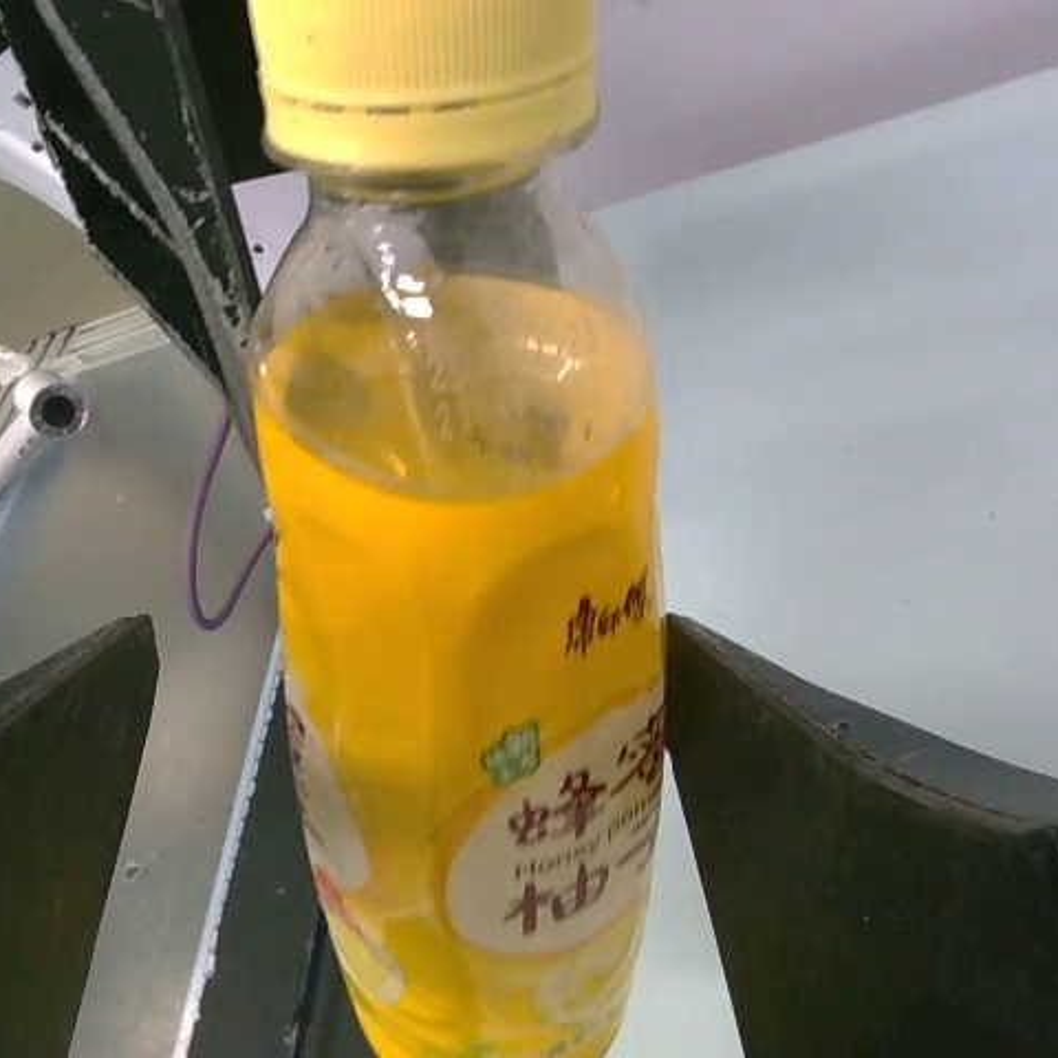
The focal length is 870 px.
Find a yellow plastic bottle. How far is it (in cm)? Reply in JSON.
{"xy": [455, 375], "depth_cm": 8.6}
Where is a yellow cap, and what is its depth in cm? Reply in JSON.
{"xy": [382, 87], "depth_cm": 7.6}
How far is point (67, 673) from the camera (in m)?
0.112
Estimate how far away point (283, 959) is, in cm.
40.5
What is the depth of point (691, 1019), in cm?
32.2
